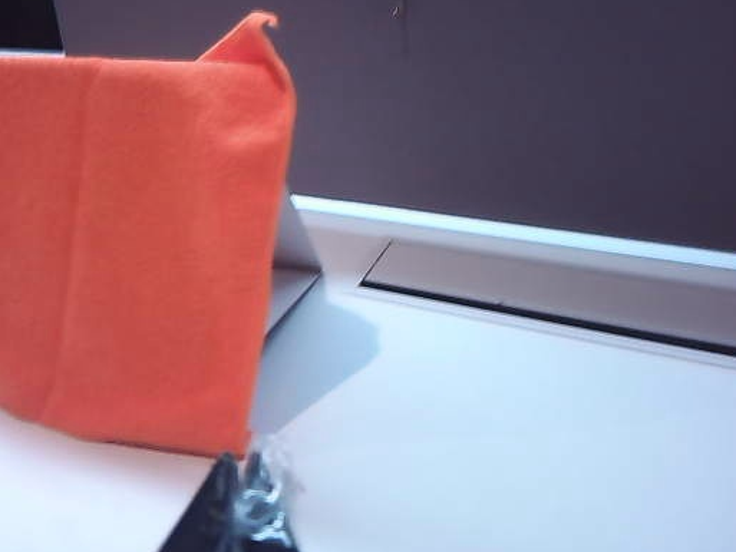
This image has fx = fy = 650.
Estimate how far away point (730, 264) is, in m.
0.569
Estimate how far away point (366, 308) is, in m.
0.551
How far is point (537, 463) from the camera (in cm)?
38.7
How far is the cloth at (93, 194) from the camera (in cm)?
41.9
